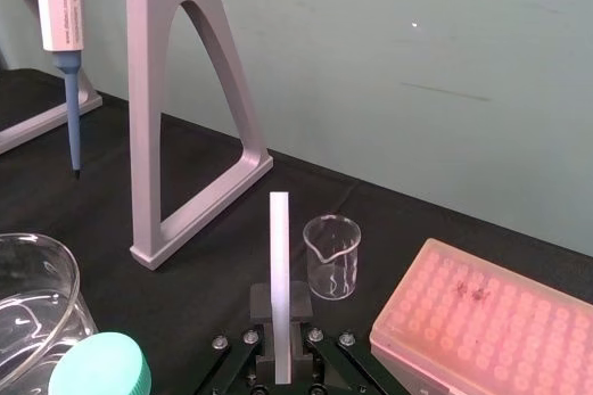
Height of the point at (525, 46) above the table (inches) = 2.1
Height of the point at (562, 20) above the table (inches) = 3.5
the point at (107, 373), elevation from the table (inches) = 4.9
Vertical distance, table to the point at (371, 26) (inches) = 1.9
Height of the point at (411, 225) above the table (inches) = 0.0
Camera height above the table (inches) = 11.0
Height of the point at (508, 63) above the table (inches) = 1.2
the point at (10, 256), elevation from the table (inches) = 4.3
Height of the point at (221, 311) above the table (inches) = 0.0
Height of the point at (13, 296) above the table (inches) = 3.3
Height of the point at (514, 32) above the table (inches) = 2.7
